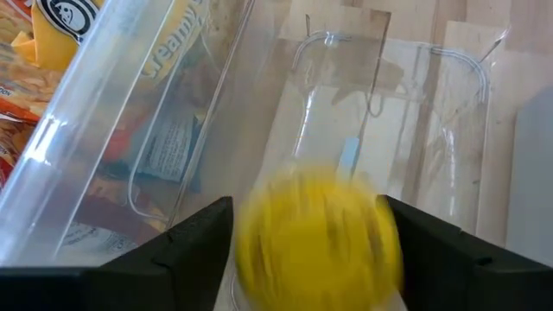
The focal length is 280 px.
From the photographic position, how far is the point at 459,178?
18.3 centimetres

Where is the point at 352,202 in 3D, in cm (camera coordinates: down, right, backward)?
(1.2, 2.1, -7.9)

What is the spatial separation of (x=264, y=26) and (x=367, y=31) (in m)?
0.082

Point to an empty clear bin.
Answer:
[449, 130]

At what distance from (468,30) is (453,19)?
14 millimetres

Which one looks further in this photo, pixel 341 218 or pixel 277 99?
pixel 277 99

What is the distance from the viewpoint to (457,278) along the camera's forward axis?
63 mm

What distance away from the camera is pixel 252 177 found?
0.651 ft

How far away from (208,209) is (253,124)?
0.122m

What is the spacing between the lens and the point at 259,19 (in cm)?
22.9

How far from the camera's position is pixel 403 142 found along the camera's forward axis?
19.2 cm

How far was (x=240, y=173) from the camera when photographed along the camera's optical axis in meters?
0.200

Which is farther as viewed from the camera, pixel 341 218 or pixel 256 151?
pixel 256 151

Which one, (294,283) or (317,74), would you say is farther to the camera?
(317,74)

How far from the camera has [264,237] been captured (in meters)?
0.078

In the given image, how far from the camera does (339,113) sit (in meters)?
0.202

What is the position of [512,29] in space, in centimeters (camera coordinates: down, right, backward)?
(-9.4, 17.1, -20.3)
